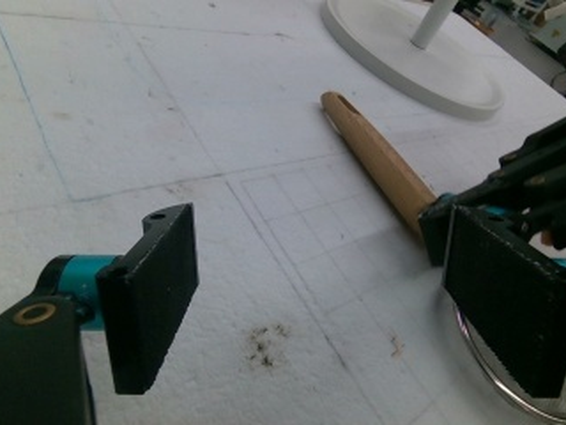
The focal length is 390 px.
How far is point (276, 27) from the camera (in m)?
0.313
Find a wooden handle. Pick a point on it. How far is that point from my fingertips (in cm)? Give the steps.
Where the fingertips would meet: at (317, 238), depth ≈ 11.4 cm
Wooden handle: at (411, 197), depth ≈ 20.1 cm
Forward = object depth - fingertip depth = 20.1 - 11.4 = 8.7 cm
Right of the fingertips ≈ 5.6 cm
Down from the fingertips ≈ -1.5 cm
Distance = √(forward² + right² + down²) = √(8.7² + 5.6² + (-1.5)²) = 10.5 cm
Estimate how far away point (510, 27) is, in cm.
334.0
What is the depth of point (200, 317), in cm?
13.2
